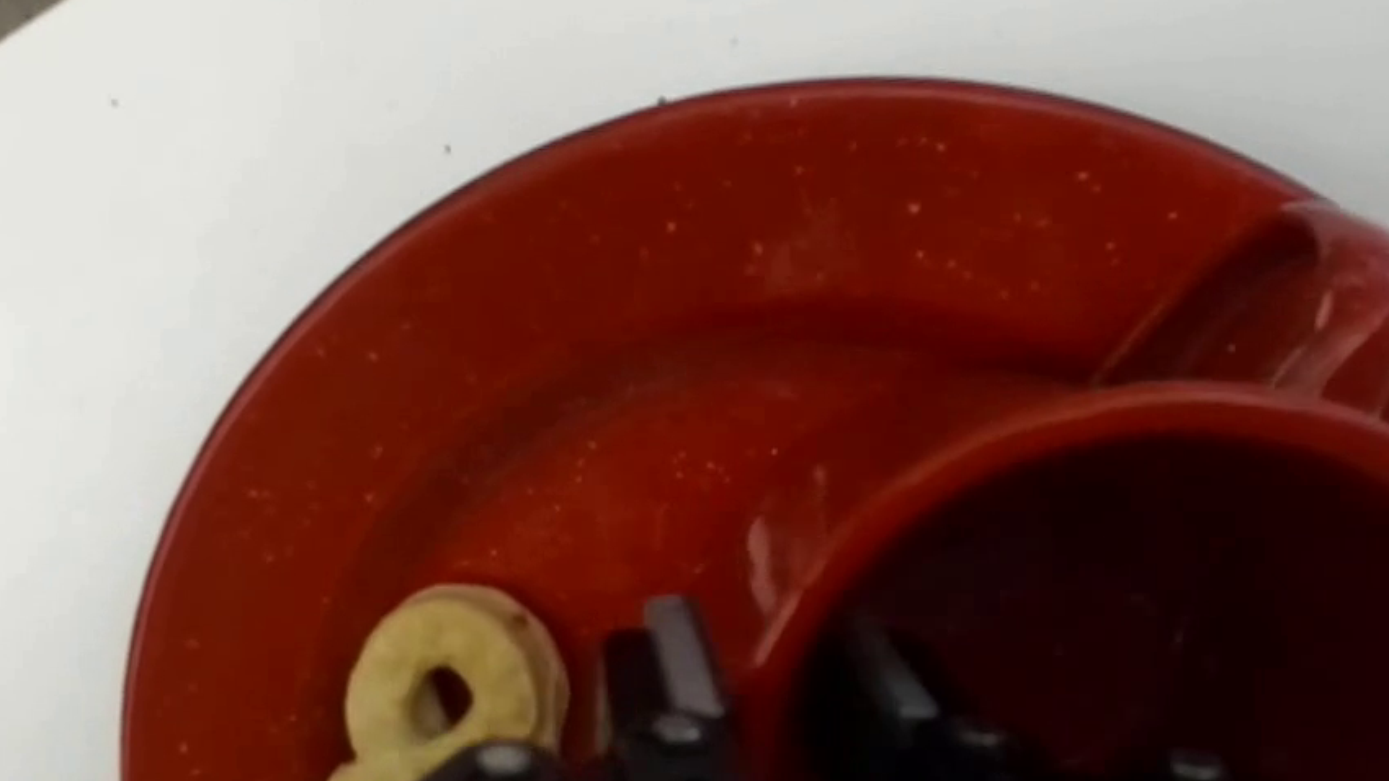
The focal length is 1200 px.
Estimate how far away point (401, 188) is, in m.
0.231
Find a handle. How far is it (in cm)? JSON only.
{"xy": [1295, 316], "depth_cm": 16.5}
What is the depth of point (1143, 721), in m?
0.213
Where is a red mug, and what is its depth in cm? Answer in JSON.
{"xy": [1193, 564], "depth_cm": 20.1}
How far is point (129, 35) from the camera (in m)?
0.234
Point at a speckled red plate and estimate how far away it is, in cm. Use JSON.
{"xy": [510, 417], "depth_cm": 22.6}
